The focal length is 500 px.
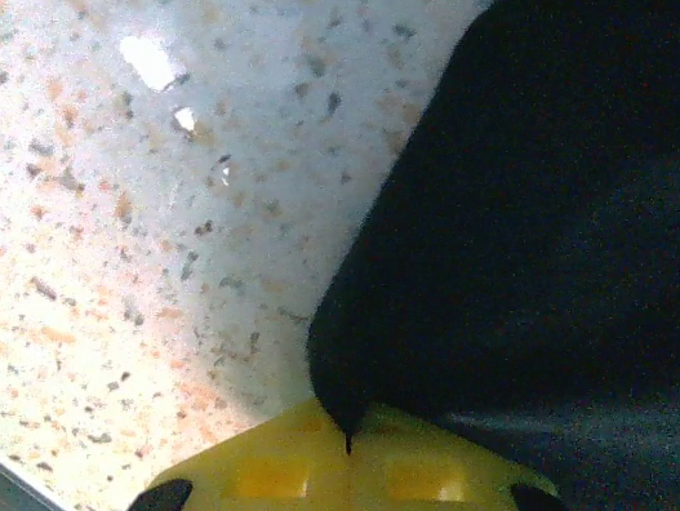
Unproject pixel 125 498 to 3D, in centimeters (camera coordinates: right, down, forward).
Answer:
(-4.7, 5.3, 11.0)

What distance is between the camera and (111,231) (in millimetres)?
78

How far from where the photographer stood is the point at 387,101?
0.066 meters

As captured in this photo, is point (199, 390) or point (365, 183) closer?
point (365, 183)

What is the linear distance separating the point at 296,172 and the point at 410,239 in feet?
0.063

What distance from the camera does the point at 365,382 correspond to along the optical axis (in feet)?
0.268

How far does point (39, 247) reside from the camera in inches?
3.18

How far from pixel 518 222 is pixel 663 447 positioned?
0.049 m

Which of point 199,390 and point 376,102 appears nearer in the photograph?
point 376,102

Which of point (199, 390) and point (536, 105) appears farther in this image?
point (199, 390)

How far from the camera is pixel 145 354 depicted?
0.295ft

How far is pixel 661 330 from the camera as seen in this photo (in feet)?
0.247

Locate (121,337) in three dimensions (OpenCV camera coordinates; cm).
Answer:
(-3.8, 1.4, 8.9)

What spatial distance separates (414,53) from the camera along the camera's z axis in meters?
0.063

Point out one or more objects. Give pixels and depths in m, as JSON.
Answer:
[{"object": "black cloth", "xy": [551, 191], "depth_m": 0.068}]

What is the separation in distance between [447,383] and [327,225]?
32 millimetres

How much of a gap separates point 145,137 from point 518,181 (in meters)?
0.052

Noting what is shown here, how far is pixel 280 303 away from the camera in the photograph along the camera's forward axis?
0.083m
